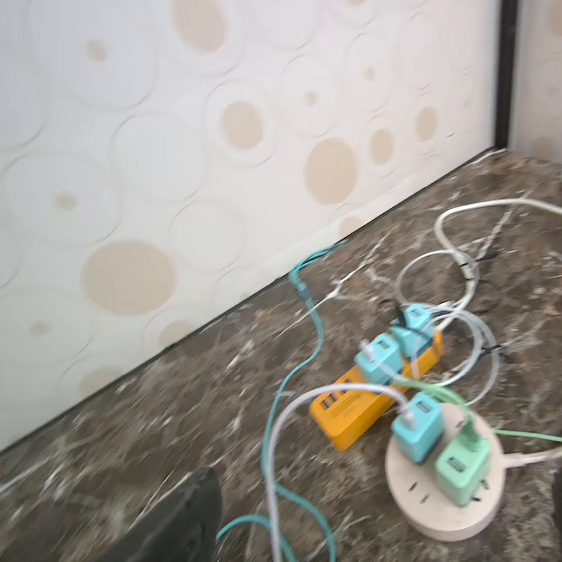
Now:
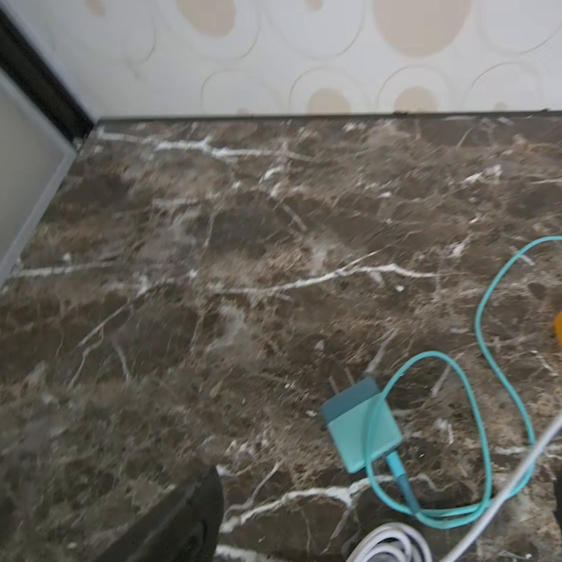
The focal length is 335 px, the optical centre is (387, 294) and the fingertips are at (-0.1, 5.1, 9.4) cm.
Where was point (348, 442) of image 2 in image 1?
out of view
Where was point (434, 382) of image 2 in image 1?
[246, 546]
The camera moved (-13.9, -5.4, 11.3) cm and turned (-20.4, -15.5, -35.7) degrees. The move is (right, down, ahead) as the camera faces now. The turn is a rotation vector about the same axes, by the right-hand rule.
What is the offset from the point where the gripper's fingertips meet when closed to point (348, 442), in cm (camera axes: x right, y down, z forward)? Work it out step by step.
In image 1: out of view, so can't triangulate
Depth by eye ≈ 21.8 cm
Right of the camera ≈ -2.5 cm
Down from the camera ≈ 9.0 cm
From the fingertips = (right, down, depth) - fingertips = (-2.5, 9.0, 21.8) - (-0.1, 5.1, 9.4) = (-2.4, 3.9, 12.4) cm
Would the fingertips close on that exact spot? no
